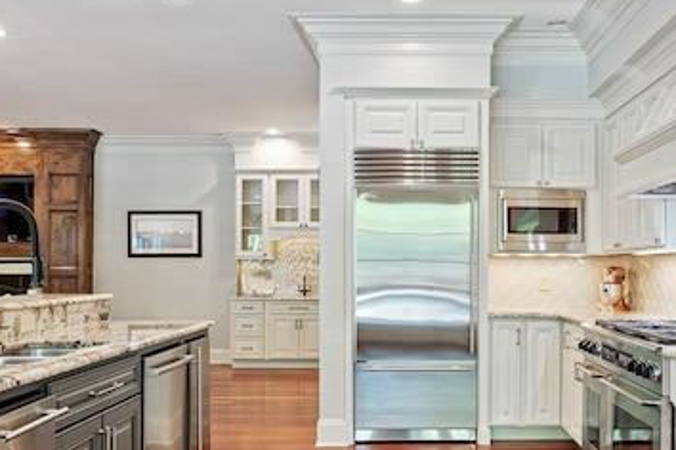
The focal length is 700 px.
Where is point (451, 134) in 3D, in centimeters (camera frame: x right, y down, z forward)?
(77, -61, 465)

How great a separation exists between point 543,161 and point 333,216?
1.53 meters

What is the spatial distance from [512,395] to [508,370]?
170mm

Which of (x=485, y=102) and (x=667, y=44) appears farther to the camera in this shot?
(x=485, y=102)

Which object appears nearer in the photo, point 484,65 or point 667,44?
point 667,44

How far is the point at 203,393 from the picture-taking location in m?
3.75

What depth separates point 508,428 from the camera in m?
4.60

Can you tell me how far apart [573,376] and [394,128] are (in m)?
2.00

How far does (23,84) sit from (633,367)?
587 centimetres

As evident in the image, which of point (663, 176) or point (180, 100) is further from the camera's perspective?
point (180, 100)

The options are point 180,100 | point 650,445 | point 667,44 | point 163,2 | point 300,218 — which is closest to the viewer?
point 650,445

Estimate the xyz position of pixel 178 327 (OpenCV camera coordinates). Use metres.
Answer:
(-0.81, 0.53, 3.67)

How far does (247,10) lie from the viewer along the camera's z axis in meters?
4.61

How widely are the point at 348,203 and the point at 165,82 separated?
2.61m

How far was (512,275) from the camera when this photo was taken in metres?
5.03

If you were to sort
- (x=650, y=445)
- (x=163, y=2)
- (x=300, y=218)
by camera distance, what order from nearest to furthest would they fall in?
1. (x=650, y=445)
2. (x=163, y=2)
3. (x=300, y=218)

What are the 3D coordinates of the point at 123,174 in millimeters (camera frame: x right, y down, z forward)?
(-2639, -615, 9098)

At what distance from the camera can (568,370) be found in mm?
4366

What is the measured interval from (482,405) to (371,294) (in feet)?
3.48

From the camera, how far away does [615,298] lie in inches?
184

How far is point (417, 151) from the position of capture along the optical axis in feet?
15.2

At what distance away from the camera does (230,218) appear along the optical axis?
352 inches

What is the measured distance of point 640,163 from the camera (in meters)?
3.39
